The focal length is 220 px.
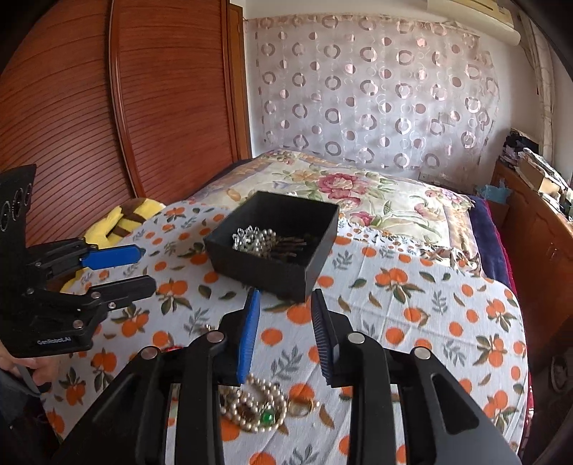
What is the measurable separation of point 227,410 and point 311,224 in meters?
0.246

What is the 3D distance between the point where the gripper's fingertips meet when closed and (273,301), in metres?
0.113

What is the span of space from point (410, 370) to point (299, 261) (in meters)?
0.197

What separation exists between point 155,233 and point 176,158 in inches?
29.05

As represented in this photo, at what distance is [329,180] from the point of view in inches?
44.34

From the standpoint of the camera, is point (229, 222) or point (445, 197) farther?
point (445, 197)

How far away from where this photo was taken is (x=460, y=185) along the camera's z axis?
4.865 feet

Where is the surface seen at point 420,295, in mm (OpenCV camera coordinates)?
(163, 65, 224)

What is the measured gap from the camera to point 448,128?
4.234 ft

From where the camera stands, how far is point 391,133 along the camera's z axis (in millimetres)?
1600

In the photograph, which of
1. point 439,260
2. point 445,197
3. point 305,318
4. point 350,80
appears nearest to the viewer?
point 305,318

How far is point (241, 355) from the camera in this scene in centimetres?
6.9

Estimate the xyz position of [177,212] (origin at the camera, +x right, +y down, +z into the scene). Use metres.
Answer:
(-0.222, -0.060, 0.413)

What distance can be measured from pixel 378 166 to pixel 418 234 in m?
1.331

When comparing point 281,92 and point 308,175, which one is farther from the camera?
point 281,92

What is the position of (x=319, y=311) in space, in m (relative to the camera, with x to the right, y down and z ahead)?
(0.016, 0.033, 0.101)

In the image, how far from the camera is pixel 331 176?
3.831ft

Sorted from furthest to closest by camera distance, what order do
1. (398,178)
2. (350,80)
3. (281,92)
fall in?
(281,92)
(350,80)
(398,178)

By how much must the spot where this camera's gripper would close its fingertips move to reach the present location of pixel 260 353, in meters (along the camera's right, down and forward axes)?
(-0.024, 0.070, 0.059)

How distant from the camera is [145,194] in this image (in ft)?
2.665

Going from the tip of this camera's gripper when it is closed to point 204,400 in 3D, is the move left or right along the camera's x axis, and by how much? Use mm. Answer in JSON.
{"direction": "left", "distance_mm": 23}

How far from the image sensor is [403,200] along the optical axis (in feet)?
3.096

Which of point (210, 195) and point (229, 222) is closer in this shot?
point (229, 222)

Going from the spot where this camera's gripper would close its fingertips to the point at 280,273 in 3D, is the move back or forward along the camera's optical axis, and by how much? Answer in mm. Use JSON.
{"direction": "forward", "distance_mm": 84}

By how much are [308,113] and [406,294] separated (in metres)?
2.029

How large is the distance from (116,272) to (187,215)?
6.99 inches

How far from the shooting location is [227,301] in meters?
0.239
